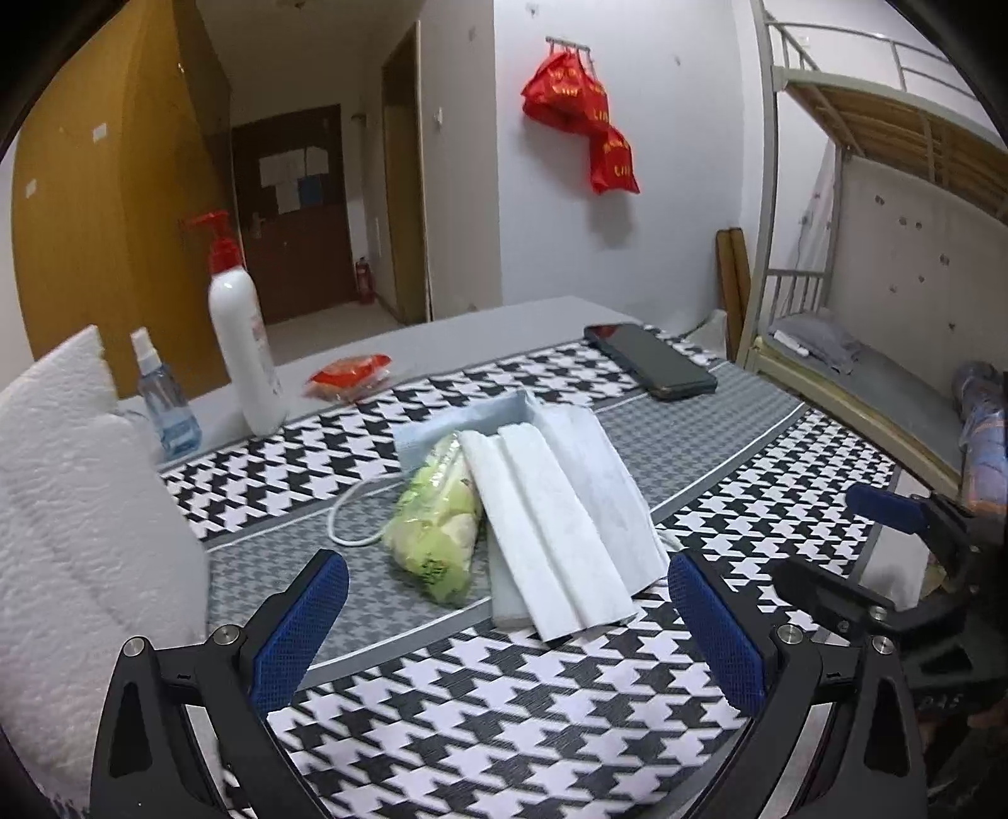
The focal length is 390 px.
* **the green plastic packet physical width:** 0.043 m
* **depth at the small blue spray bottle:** 0.273 m
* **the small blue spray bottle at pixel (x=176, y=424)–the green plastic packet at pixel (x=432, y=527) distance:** 0.305 m
